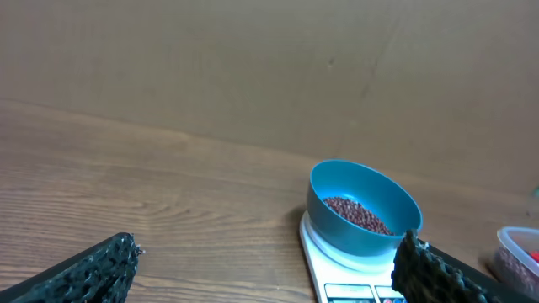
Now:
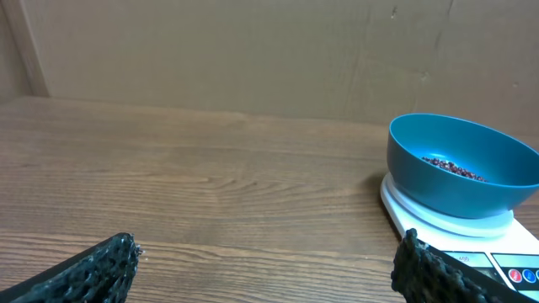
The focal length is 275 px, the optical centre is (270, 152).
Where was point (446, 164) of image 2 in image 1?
[356, 204]
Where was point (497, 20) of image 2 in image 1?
[408, 84]
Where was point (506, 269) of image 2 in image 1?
[383, 299]
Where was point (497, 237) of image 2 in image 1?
[379, 273]
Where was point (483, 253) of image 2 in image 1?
[369, 286]
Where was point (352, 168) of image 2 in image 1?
[280, 200]
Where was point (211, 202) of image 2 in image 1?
[143, 229]
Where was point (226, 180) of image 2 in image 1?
[160, 206]
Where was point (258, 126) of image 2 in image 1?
[199, 149]
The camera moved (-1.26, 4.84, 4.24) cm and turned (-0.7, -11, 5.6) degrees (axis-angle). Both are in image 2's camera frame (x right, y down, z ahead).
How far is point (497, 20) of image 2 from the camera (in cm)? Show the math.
In image 1: (408, 84)
Lens distortion: small
Corrected for the turn = (408, 84) rotated by (0.7, 11, -5.6) degrees = (474, 54)
Disparity in y = 54 - 20 = 34 px
Pixels from centre = 54 - 152 = -98 px
Depth = (focal length * move down - pixels from centre * move ahead) / disparity = (275 * 4.84 - (-98) * 4.24) / 34 = (1331 - (-415.52)) / 34 = 1746.52 / 34 = 51.4 cm
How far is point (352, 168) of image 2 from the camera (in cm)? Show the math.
In image 1: (280, 200)
Lens distortion: small
Corrected for the turn = (280, 200) rotated by (0.7, 11, -5.6) degrees = (338, 194)
Disparity in y = 194 - 168 = 26 px
Pixels from centre = 194 - 152 = 42 px
Depth = (focal length * move down - pixels from centre * move ahead) / disparity = (275 * 4.84 - 42 * 4.24) / 26 = (1331 - 178.08) / 26 = 1152.92 / 26 = 44.3 cm
